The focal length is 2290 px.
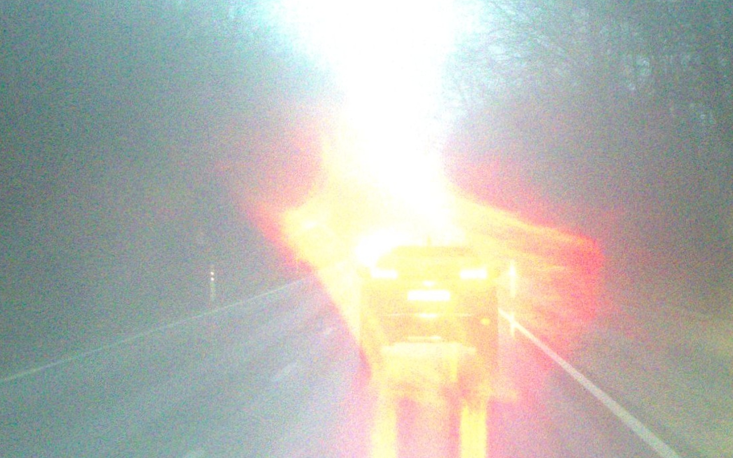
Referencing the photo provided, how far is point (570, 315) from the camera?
90.6 ft

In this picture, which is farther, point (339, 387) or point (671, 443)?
point (339, 387)

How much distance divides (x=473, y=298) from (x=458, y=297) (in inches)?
7.2

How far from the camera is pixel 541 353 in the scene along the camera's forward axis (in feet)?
89.2

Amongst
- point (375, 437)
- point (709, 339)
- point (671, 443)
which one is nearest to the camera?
point (709, 339)

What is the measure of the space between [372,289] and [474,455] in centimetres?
235

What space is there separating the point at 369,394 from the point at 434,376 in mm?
827

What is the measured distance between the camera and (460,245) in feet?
90.5

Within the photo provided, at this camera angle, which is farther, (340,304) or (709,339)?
(340,304)

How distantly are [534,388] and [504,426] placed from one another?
1.98 feet

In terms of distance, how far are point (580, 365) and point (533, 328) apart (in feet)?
2.61

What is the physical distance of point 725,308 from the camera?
14.5 metres

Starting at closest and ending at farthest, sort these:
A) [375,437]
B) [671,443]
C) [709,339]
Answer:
1. [709,339]
2. [671,443]
3. [375,437]

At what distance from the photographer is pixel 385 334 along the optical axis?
90.8ft

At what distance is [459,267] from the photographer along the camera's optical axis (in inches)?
1089

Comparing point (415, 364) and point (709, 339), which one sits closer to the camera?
point (709, 339)

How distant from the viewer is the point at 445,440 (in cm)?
2763

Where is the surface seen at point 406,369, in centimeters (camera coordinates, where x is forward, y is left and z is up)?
(2767, -49, -168)

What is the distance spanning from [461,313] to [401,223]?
1.30m

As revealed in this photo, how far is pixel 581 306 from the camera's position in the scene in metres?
27.6

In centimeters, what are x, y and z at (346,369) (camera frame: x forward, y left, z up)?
(2773, 24, -169)

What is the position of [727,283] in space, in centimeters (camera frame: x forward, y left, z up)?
(1447, -230, -35)

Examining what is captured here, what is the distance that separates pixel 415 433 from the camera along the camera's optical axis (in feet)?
90.8
